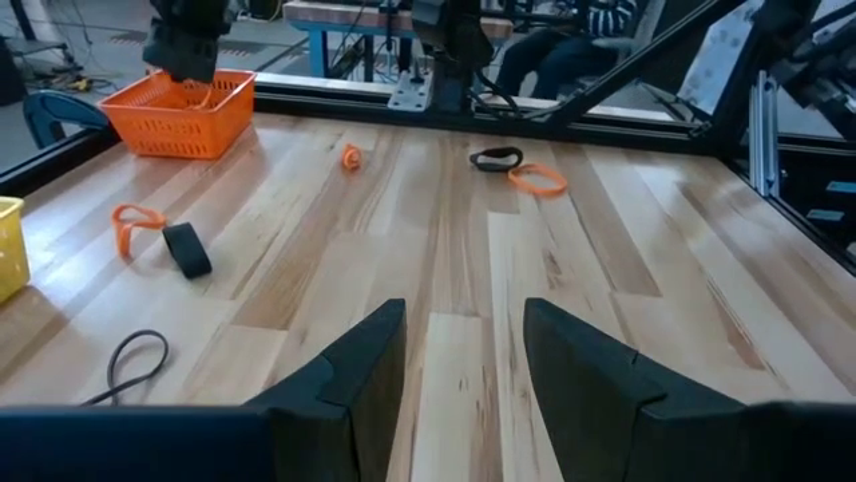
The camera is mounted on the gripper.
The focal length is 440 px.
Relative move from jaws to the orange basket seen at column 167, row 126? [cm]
left: 27.2 cm; up: 2.0 cm; forward: 34.3 cm
